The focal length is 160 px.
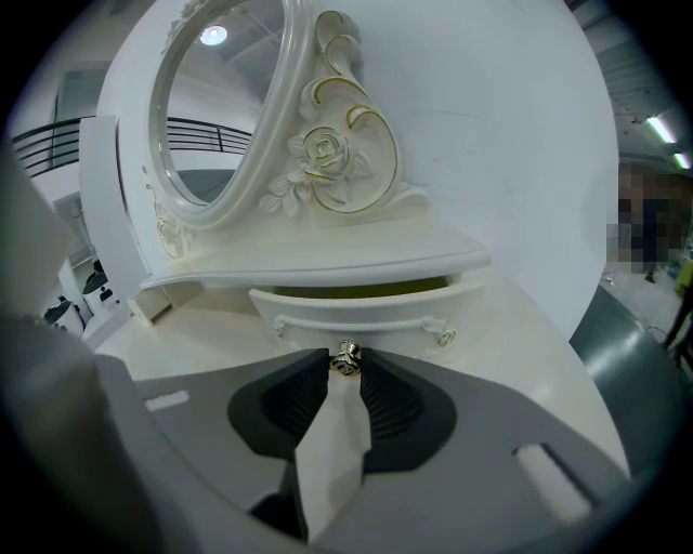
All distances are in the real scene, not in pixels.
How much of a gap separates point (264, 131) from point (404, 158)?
19.2 cm

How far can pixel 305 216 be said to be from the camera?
23.1 cm

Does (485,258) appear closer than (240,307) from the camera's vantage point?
Yes

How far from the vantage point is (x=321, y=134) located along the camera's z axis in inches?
6.49

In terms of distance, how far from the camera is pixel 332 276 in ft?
0.345

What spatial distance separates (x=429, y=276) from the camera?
3.75 inches

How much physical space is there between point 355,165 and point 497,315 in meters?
0.240

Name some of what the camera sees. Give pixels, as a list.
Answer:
- mirror (218, 107)

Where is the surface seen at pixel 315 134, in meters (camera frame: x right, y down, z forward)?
(-0.039, -0.175, 0.166)

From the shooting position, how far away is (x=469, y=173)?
16.6cm

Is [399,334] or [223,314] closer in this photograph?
[399,334]

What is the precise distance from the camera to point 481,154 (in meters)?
0.150

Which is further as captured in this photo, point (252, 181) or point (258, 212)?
point (258, 212)

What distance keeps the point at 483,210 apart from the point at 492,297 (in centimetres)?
12.0

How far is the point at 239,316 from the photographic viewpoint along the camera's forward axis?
0.237m

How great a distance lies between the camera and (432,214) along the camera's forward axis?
19.5 centimetres

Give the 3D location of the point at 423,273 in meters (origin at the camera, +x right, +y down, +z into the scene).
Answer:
(0.047, -0.001, 0.094)

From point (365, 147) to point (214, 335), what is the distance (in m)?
0.333
